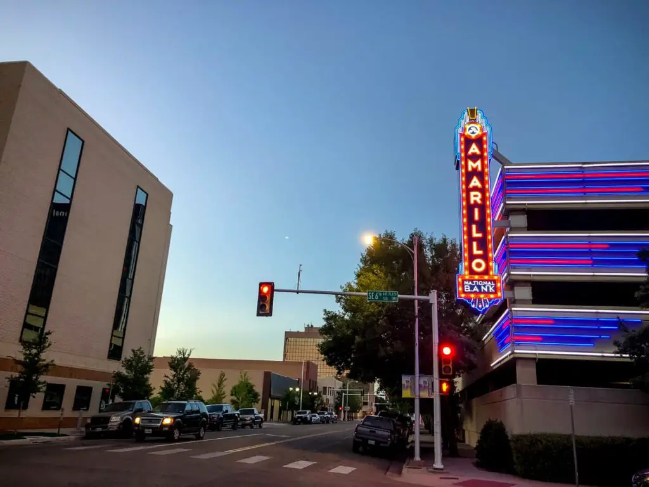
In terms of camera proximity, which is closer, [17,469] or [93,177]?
[17,469]

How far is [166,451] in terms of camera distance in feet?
60.2

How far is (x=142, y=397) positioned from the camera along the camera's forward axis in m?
34.4

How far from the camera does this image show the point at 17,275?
1072 inches

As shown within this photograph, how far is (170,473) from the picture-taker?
13.1m

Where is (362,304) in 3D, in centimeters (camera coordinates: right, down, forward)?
(220, 354, 3000)

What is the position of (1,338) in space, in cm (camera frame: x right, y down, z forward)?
(-1652, 485, 2627)

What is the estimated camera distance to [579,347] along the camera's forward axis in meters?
18.9

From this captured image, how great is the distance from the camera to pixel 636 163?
20.8 m

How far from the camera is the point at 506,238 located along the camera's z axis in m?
21.0

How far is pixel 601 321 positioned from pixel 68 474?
58.9 feet

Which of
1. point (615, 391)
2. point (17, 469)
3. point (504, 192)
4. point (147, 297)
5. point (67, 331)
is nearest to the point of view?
point (17, 469)

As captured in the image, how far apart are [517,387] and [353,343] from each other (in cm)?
1068

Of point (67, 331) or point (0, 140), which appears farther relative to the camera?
point (67, 331)

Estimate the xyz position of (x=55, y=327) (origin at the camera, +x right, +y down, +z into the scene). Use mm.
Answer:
(-15841, 4945, 30234)

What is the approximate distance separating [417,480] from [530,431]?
16.7 feet

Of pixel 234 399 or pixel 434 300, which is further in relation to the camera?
pixel 234 399

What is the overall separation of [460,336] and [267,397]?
5697 cm

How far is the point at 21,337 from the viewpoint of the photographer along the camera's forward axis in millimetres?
27516

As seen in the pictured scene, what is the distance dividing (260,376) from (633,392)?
207 ft

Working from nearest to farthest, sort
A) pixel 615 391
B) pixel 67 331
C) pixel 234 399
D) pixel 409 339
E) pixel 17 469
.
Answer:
pixel 17 469
pixel 615 391
pixel 409 339
pixel 67 331
pixel 234 399

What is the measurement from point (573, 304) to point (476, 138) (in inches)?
340

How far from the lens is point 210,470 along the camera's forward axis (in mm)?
14328
